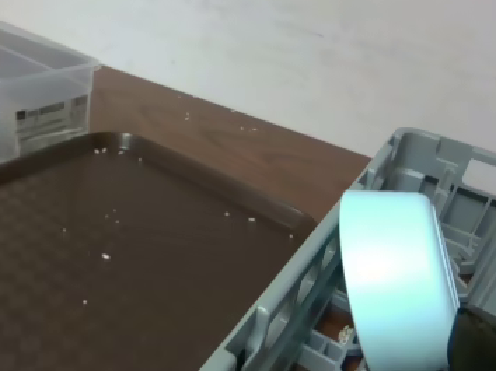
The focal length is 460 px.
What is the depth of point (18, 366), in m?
0.274
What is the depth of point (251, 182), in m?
0.512
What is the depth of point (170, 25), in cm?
70.4
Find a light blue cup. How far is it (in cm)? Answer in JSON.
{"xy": [398, 275], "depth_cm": 22.8}
